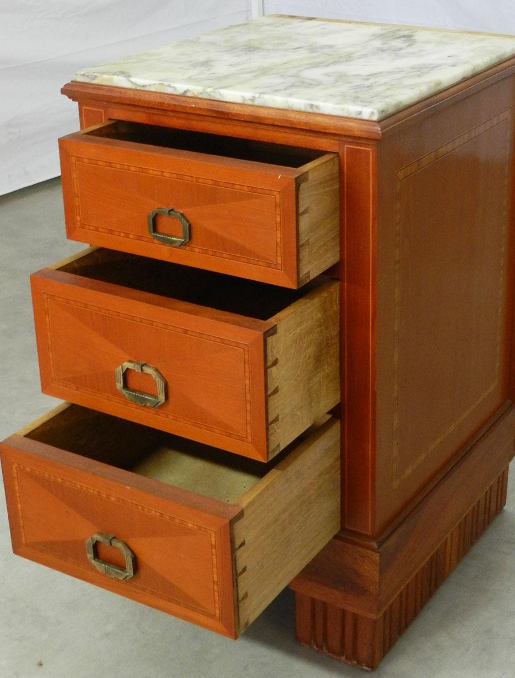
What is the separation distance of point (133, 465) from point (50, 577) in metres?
0.33

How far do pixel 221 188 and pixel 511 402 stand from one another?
30.6 inches

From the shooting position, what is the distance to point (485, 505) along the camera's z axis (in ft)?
5.93

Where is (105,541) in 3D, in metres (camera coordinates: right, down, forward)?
(-0.18, 0.24, 1.29)

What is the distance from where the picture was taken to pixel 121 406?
4.44 ft

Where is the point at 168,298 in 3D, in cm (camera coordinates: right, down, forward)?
(-10, -5, 127)

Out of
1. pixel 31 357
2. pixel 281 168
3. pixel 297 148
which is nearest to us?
pixel 281 168

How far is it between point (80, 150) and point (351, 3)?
9.79ft

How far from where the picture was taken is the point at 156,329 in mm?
1270

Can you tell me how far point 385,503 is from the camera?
1445mm

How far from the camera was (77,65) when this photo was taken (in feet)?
12.3

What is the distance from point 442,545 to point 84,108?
85 cm

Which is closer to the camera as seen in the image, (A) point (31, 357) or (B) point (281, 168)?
(B) point (281, 168)

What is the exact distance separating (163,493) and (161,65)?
57 cm

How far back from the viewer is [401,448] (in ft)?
4.76

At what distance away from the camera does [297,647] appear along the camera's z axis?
5.23 ft

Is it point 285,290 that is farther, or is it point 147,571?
point 285,290

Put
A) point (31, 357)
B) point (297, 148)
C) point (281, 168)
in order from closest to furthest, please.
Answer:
point (281, 168) → point (297, 148) → point (31, 357)

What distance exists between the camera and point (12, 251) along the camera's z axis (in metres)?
3.05

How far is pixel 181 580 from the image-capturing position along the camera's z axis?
1257mm

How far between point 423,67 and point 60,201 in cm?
227

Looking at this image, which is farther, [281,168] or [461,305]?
[461,305]

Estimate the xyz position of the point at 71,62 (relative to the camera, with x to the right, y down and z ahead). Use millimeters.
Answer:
(-642, -951, 3726)
